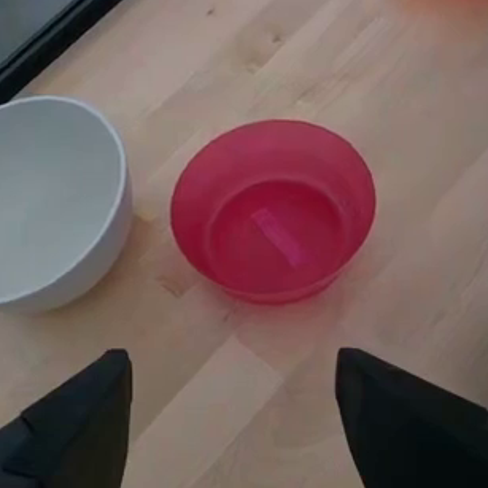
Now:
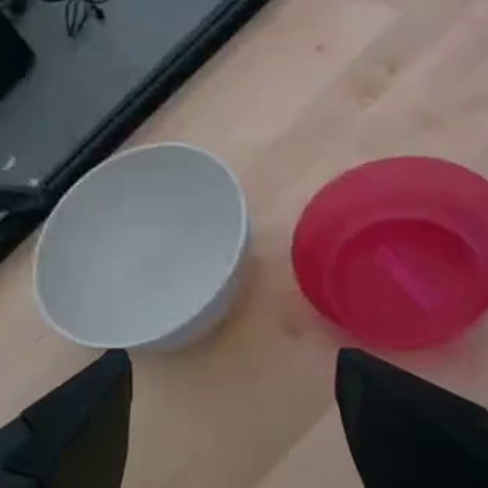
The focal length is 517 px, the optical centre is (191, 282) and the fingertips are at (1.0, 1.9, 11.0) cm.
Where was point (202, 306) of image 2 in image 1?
[74, 260]
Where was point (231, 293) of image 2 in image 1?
[111, 251]
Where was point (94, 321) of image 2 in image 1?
out of view
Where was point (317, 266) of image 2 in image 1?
[197, 224]
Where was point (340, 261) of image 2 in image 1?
[220, 220]
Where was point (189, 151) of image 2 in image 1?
[70, 105]
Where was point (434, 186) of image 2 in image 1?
[308, 150]
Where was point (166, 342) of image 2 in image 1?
[41, 299]
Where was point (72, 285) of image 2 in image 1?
out of view
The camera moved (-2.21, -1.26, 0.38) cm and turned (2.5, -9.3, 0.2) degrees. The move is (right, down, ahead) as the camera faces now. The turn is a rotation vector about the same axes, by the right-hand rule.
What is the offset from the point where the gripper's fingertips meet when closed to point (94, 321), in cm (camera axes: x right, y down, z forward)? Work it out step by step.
Match in image 1: out of view, so can't triangulate
Estimated depth ≈ 35.9 cm
Right of the camera = (x - centre x) * depth / focal length = (94 - 191) * 35.9 / 517 = -6.7 cm
Down from the camera = (y - centre y) * depth / focal length = (321 - 282) * 35.9 / 517 = 2.7 cm
Offset = (right, down, depth) - fingertips = (-6.7, 2.7, 35.9) - (1.0, 1.9, 11.0) = (-7.7, 0.8, 24.9) cm
Would the fingertips close on that exact spot? no
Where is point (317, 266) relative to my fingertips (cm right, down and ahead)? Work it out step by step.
Match in image 1: (197, 224)
Lens distortion: small
Corrected for the turn = (197, 224) rotated by (-2.5, 9.3, -0.2) degrees = (281, 246)
Shift in x = 281 - 317 = -36 px
Pixels from centre = 281 - 191 = 90 px
Depth = (focal length * move right - pixels from centre * move ahead) / shift = (517 * (-2.21) - 90 * 0.38) / (-36) = (-1142.57 - 34.2) / (-36) = -1176.77 / (-36) = 32.7 cm
Right of the camera = (x - centre x) * depth / focal length = (317 - 191) * 32.7 / 517 = 8.0 cm
Down from the camera = (y - centre y) * depth / focal length = (266 - 282) * 32.7 / 517 = -1.0 cm
Offset = (right, down, depth) - fingertips = (8.0, -1.0, 32.7) - (1.0, 1.9, 11.0) = (7.0, -2.9, 21.7) cm
Would the fingertips close on that exact spot? no
